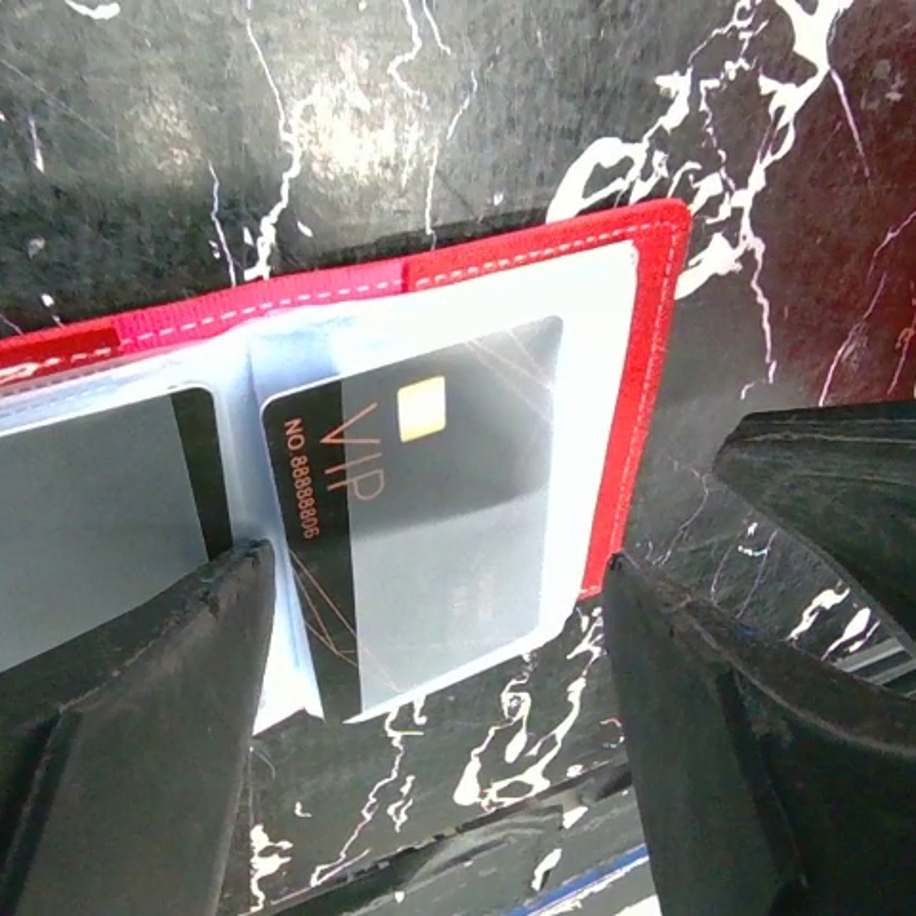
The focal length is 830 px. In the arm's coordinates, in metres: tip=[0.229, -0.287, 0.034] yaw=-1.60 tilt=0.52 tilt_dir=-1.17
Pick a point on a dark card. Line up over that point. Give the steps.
Dark card: pixel (409, 443)
Going straight down, the gripper lands at: (400, 517)
Offset right in the picture ≈ 0.003 m
Offset up in the picture ≈ 0.017 m
Picture right, in the arm's axes = (cos(yaw), sin(yaw)) = (cos(-1.60), sin(-1.60)) = (-0.029, -1.000)
Picture up, in the arm's axes = (-sin(yaw), cos(yaw)) = (1.000, -0.029)
Move = offset right × picture right + offset up × picture up = 0.003 × (-0.029, -1.000) + 0.017 × (1.000, -0.029) = (0.017, -0.003) m
New position = tip + move = (0.229, -0.287) + (0.017, -0.003) = (0.246, -0.290) m
Length of the move = √(0.017² + (-0.003)²) = 0.017 m
Lined up before the move (within 0.02 m)? 0.017 < 0.02, so yes
